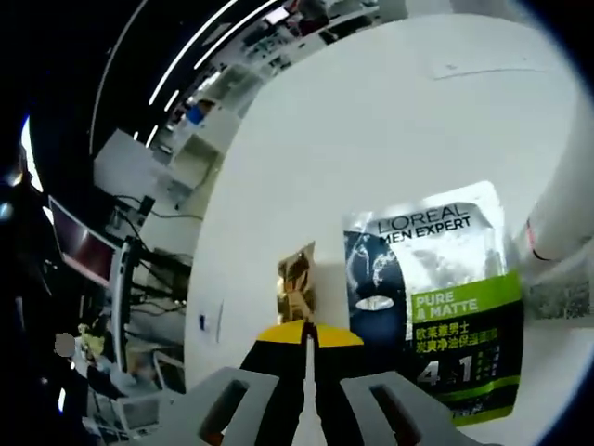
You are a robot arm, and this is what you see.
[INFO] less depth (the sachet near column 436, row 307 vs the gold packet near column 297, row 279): sachet
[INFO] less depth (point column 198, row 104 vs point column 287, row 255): point column 287, row 255
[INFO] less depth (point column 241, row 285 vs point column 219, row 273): point column 241, row 285
